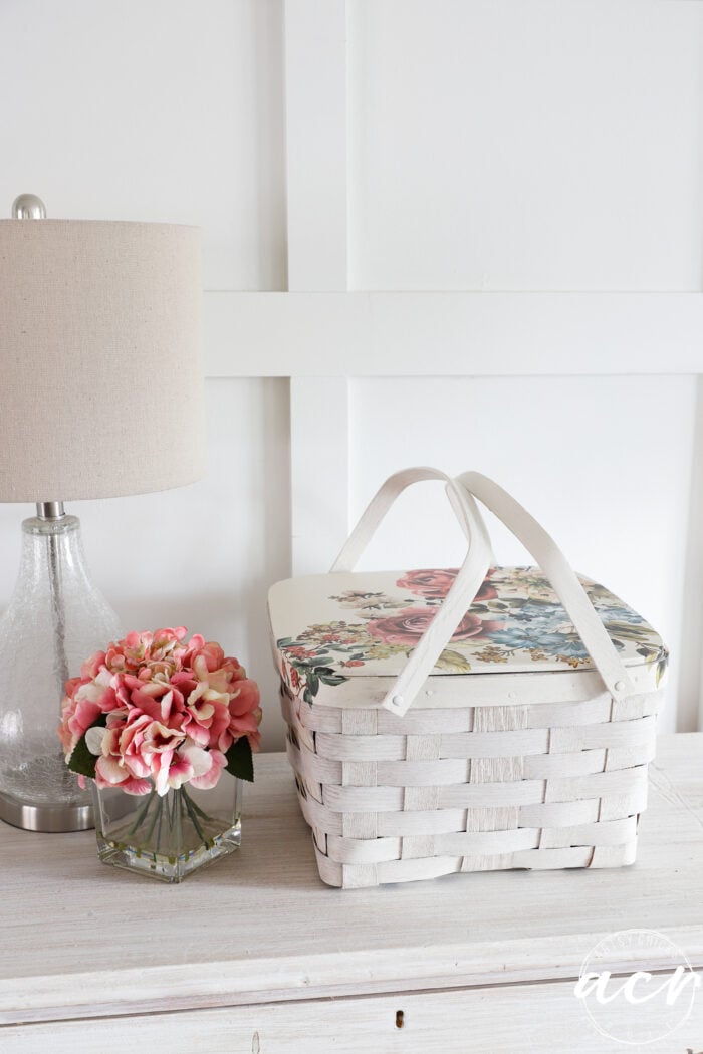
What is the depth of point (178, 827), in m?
0.81
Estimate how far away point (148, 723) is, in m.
0.77
